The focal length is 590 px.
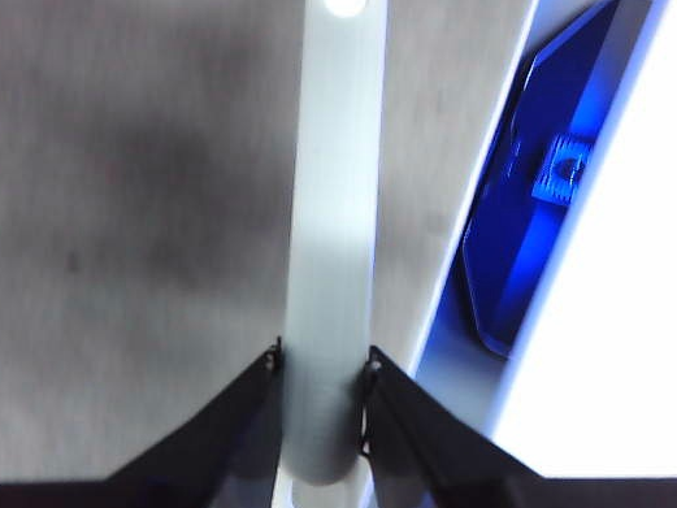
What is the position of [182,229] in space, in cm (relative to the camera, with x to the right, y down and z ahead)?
(-6.7, -1.1, 25.0)

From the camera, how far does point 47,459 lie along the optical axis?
0.868 feet

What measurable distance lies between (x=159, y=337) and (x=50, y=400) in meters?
0.060

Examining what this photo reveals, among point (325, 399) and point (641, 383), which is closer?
point (325, 399)

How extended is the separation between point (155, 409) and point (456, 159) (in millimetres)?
166

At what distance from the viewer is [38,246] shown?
0.259m

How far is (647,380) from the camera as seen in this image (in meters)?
0.231

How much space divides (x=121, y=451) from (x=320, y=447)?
17.6 cm

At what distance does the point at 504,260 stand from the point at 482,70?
718mm

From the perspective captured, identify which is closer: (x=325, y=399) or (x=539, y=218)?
(x=325, y=399)

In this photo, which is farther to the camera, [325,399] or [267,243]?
[267,243]

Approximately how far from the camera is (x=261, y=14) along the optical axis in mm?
240

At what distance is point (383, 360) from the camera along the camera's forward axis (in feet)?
0.401

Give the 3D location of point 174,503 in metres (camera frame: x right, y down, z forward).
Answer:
(-0.018, 0.028, 0.066)

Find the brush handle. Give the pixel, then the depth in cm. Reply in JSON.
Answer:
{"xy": [338, 195], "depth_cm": 11.6}

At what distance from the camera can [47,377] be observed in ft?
0.860

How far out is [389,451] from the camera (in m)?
0.104

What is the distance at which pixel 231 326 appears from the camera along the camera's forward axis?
0.250m
